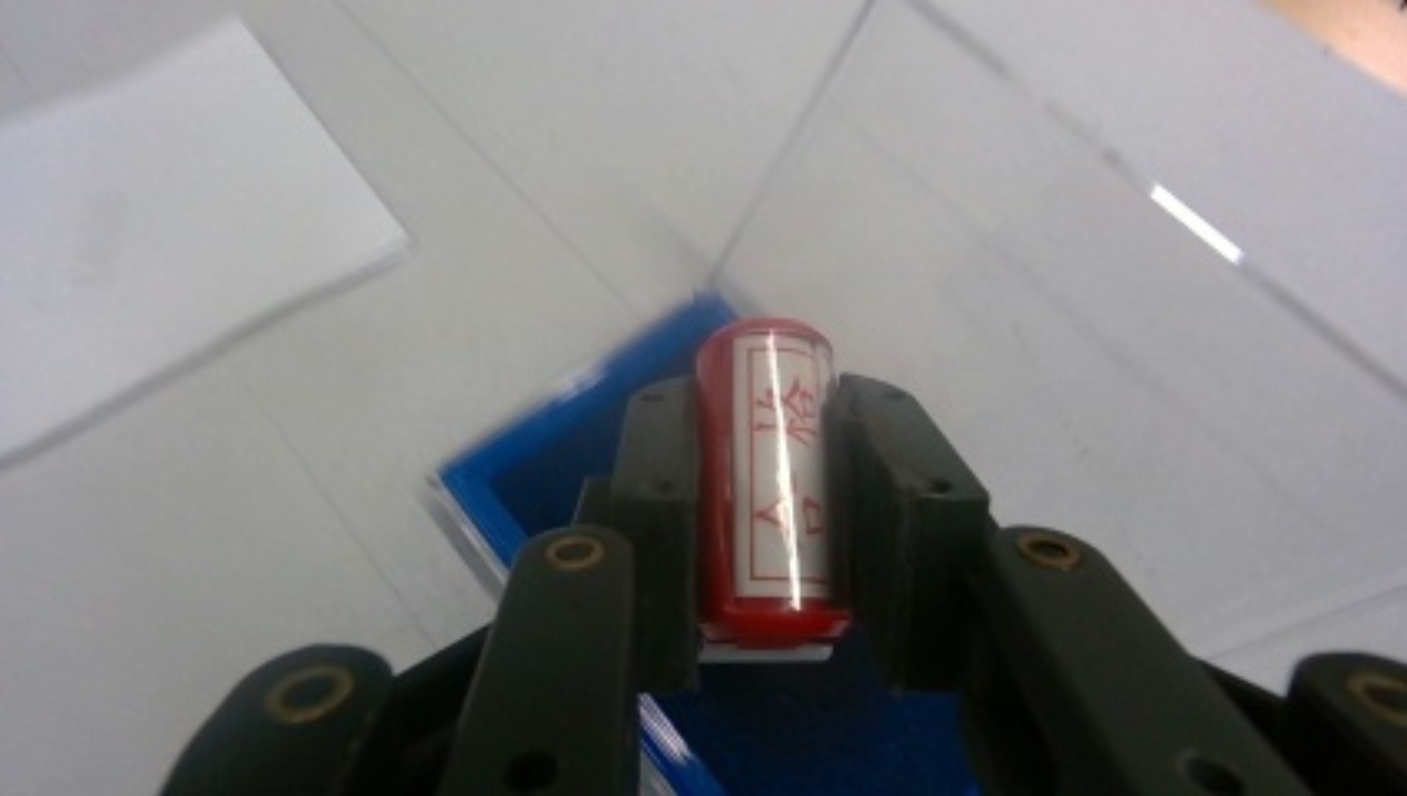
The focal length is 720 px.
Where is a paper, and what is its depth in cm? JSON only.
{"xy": [194, 210], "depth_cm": 20.1}
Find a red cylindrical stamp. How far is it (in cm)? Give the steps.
Location: (764, 366)
Opposite edges: (770, 319), (775, 648)
Size in the image = sqrt((775 - 770)^2 + (648 - 319)^2) = 329 px
Physical size ≈ 4.4 cm
Depth = focal length * physical size / size in the image = 720 * 4.4 / 329 = 9.6 cm
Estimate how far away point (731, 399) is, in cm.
9.7
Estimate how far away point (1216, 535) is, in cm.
19.5
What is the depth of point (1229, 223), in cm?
24.3
